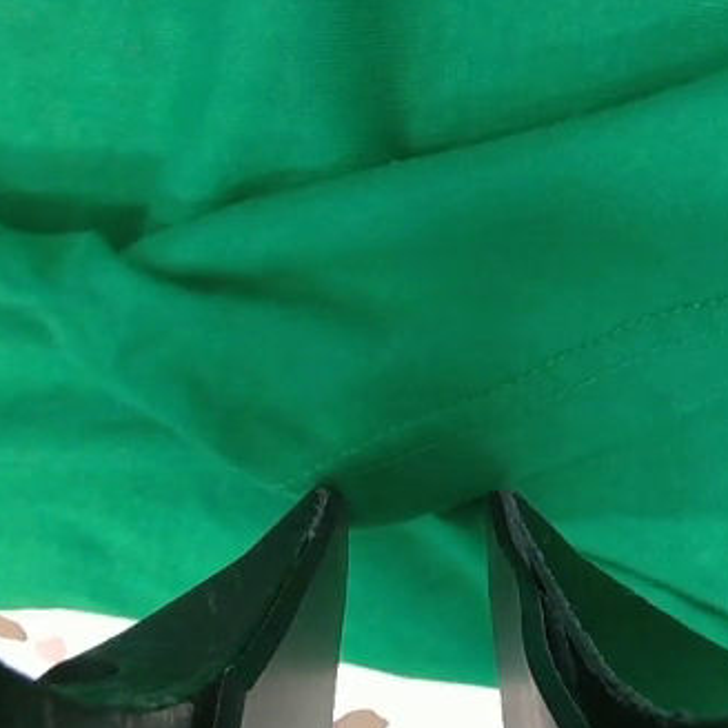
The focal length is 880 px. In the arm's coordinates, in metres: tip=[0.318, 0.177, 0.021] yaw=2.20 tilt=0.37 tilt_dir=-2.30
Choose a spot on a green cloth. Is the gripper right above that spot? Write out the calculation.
Green cloth: pixel (149, 194)
Where the gripper would land: (417, 480)
Error right in the image ≈ -0.042 m
Error up in the image ≈ 0.049 m
Image right, in the arm's axes = (cos(yaw), sin(yaw)) = (cos(2.20), sin(2.20)) = (-0.589, 0.808)
Image up, in the arm's axes = (-sin(yaw), cos(yaw)) = (-0.808, -0.589)
Move = error right * image right + error up * image up = -0.042 * (-0.589, 0.808) + 0.049 * (-0.808, -0.589) = (-0.015, -0.063) m
Target = tip + move = (0.318, 0.177) + (-0.015, -0.063) = (0.303, 0.114) m
Distance to move = sqrt((-0.015)^2 + (-0.063)^2) = 0.065 m
Lined up (within 0.02 m)? 0.065 >= 0.02, so no
